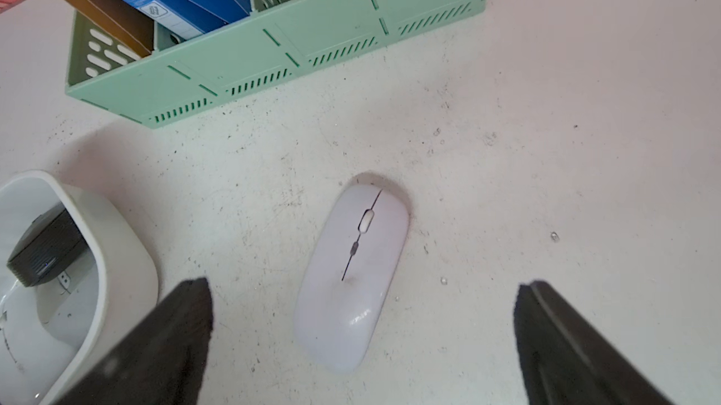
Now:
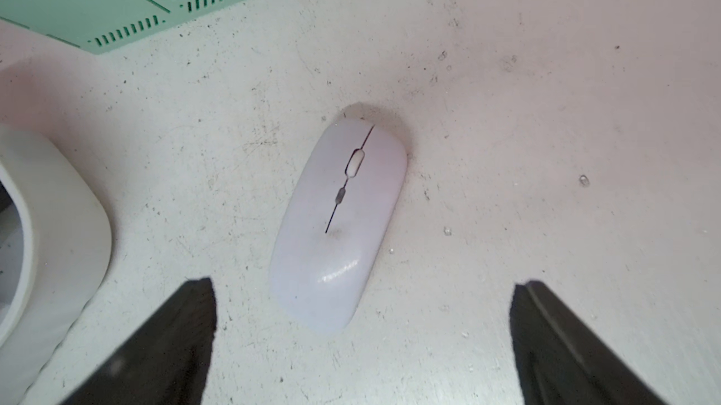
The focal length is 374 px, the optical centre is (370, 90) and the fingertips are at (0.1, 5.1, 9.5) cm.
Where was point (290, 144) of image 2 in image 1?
[312, 206]
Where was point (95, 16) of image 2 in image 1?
[159, 100]
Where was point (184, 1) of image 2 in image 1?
[229, 87]
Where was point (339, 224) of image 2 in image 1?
[353, 273]
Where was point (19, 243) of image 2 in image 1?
[93, 289]
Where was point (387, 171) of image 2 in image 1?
[392, 228]
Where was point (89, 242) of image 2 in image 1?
[143, 290]
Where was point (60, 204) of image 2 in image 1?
[123, 256]
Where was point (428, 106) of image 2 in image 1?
[426, 174]
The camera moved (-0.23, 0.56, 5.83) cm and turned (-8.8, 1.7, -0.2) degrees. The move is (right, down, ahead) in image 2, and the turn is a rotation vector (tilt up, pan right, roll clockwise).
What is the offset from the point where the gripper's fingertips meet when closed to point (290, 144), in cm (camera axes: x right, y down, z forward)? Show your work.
In image 1: (312, 206)
Lens distortion: small
With the camera's turn undone = (312, 206) rotated by (8.8, -1.7, 0.2) degrees = (302, 146)
Disparity in x = 302 - 290 = 12 px
Pixels from centre = 302 - 370 = -68 px
Depth = (focal length * move right - pixels from centre * move ahead) / disparity = (374 * (-0.23) - (-68) * 5.83) / 12 = (-86.02 - (-396.44)) / 12 = 310.42 / 12 = 25.9 cm
Right of the camera ≈ -5.5 cm
Down from the camera ≈ 3.5 cm
Offset = (right, down, depth) - fingertips = (-5.5, 3.5, 25.9) - (0.1, 5.1, 9.5) = (-5.6, -1.6, 16.4) cm
Between the fingers? no
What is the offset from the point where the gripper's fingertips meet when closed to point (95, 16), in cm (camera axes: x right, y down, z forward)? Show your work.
In image 1: (159, 100)
Lens distortion: small
With the camera's turn undone = (159, 100) rotated by (8.8, -1.7, 0.2) degrees = (142, 41)
Disparity in x = 142 - 95 = 47 px
Pixels from centre = 142 - 370 = -228 px
Depth = (focal length * move right - pixels from centre * move ahead) / disparity = (374 * (-0.23) - (-228) * 5.83) / 47 = (-86.02 - (-1329.24)) / 47 = 1243.22 / 47 = 26.5 cm
Right of the camera ≈ -19.5 cm
Down from the camera ≈ -4.9 cm
Offset = (right, down, depth) - fingertips = (-19.5, -4.9, 26.5) - (0.1, 5.1, 9.5) = (-19.6, -10.0, 17.0) cm
Between the fingers? no
